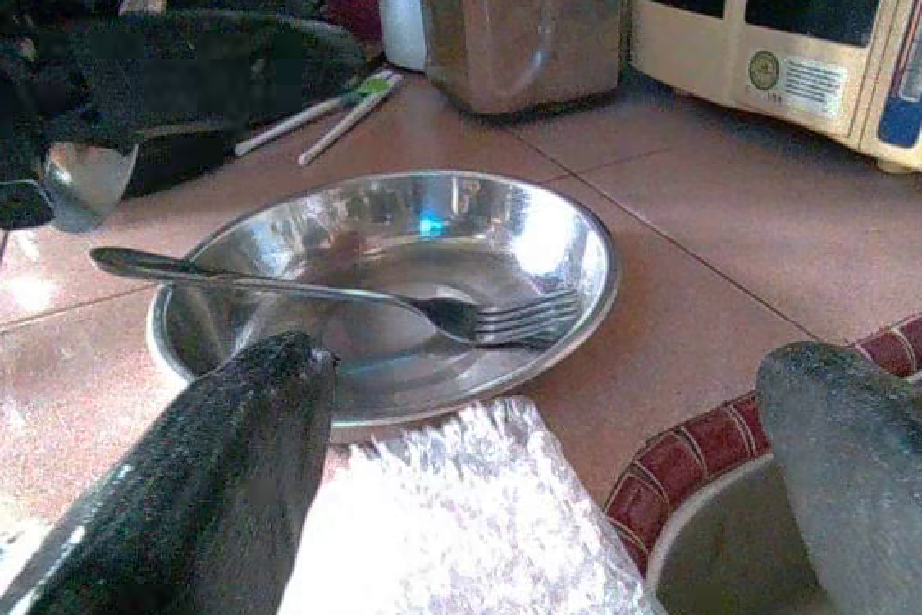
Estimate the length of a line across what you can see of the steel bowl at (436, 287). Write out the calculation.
True size ~ 15.5 cm
Edge pixels: (153, 349), (613, 250)
Size in the image = sqrt((613 - 153)**2 + (349 - 250)**2) = 471 px
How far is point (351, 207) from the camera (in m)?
0.284
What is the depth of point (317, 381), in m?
0.093
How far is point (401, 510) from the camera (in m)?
0.145
